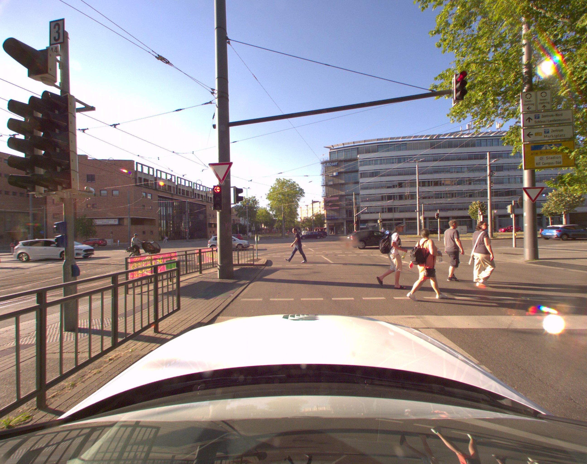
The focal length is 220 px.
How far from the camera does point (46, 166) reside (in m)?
3.34

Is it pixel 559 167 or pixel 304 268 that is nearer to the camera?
pixel 304 268

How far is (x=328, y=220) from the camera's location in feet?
212

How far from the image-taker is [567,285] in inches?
233

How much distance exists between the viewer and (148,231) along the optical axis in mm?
57671

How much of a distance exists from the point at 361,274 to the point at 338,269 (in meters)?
1.13

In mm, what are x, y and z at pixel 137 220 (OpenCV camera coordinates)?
(-43275, -2770, 59183)

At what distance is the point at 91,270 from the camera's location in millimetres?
11064

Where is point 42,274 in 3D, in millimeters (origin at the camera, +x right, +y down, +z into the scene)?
(-11887, 2002, 10244)

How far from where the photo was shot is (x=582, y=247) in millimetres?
13811

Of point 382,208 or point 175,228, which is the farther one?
point 175,228

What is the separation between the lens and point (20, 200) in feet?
170

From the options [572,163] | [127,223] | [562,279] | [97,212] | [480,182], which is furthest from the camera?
[480,182]

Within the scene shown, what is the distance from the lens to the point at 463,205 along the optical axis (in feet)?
188

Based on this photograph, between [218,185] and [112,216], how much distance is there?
61.3 meters

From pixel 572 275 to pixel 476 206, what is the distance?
133 ft

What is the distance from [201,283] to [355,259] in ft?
25.4

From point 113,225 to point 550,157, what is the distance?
3161 inches

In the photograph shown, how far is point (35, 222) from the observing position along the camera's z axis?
148ft

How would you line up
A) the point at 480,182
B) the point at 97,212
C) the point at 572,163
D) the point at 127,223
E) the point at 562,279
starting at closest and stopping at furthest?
the point at 562,279
the point at 572,163
the point at 127,223
the point at 97,212
the point at 480,182

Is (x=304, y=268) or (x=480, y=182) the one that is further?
(x=480, y=182)

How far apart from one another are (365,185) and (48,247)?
5869cm

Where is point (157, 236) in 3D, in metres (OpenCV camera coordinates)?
(-38.55, 1.69, 60.19)
